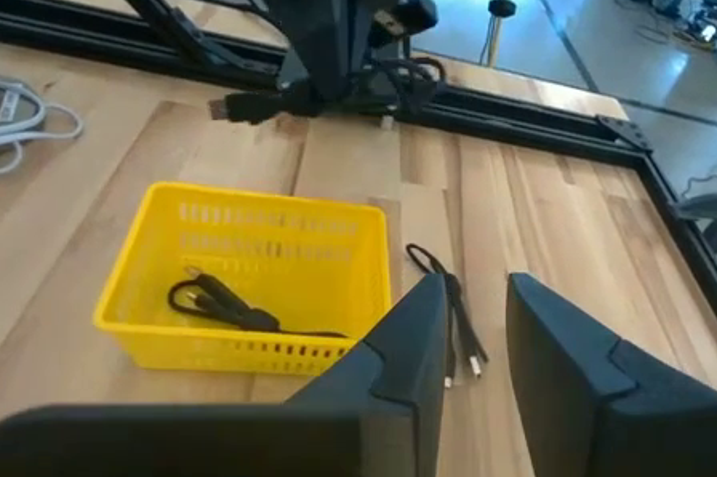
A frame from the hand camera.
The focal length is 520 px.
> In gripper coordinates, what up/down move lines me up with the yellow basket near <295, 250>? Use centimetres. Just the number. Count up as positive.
-10
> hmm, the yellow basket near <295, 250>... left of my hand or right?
left
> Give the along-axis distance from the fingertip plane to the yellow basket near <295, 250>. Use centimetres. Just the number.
24
